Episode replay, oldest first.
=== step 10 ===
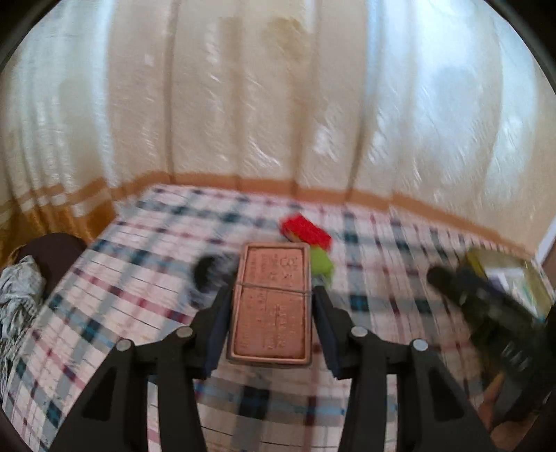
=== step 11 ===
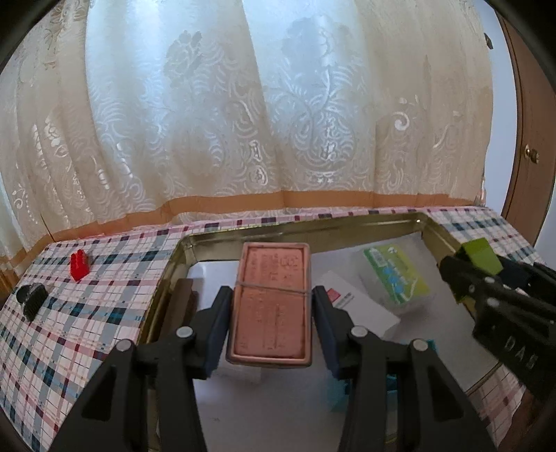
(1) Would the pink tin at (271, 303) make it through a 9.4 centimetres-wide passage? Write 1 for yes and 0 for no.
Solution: 1
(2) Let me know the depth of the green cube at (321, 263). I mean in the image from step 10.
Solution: Roughly 19.4 centimetres
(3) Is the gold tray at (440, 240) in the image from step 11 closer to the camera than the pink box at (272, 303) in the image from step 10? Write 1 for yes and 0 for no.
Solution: 0
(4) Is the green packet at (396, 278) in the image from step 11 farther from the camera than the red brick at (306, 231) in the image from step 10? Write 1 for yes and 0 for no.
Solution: 0
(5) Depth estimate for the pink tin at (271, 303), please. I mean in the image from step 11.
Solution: Roughly 10.8 centimetres
